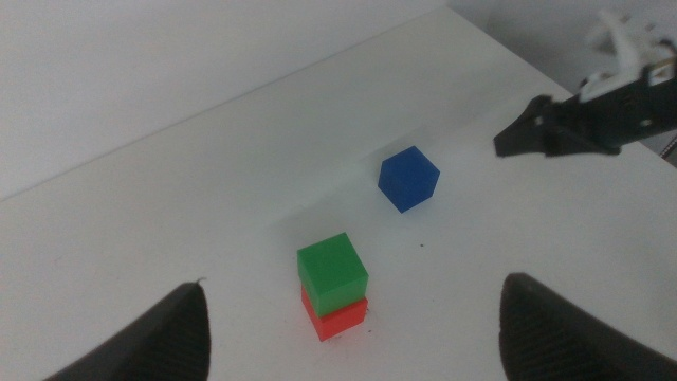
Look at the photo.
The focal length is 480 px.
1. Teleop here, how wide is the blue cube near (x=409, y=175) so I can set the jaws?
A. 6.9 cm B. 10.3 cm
A. 6.9 cm
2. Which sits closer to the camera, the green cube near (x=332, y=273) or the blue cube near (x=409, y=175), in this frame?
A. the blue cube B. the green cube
B. the green cube
